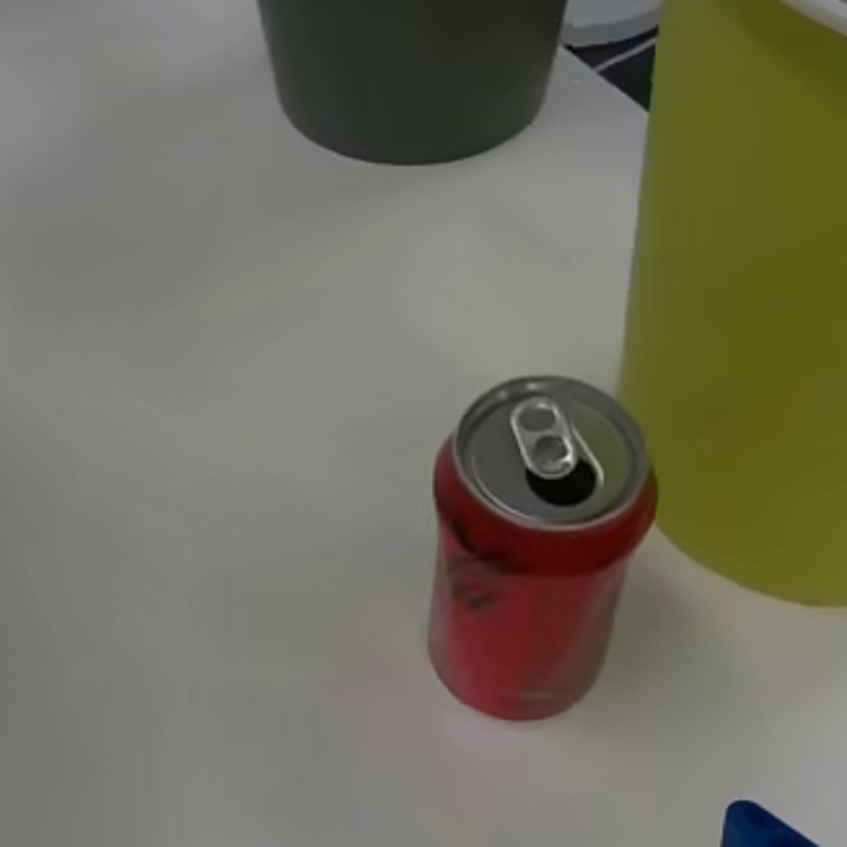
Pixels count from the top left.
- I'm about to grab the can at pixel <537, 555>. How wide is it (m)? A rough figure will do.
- Approximately 0.05m.
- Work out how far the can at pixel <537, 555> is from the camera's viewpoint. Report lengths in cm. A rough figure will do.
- Looks like 27cm.
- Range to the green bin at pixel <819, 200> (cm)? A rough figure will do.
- The green bin at pixel <819, 200> sits about 25cm away.
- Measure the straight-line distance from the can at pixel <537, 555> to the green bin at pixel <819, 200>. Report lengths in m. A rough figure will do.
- Looks like 0.11m.
